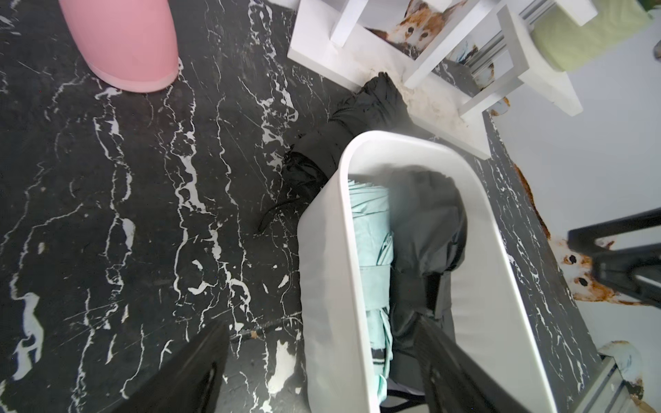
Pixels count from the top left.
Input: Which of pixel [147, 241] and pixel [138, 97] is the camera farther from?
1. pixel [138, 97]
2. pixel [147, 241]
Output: 1
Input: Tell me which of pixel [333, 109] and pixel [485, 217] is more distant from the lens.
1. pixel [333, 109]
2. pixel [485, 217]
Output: 1
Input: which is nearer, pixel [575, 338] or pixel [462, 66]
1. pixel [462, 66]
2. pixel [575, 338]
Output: 2
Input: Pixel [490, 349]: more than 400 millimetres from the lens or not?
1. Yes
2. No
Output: 2
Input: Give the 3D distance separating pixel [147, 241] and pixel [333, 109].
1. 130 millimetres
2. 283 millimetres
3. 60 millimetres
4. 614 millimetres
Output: 2
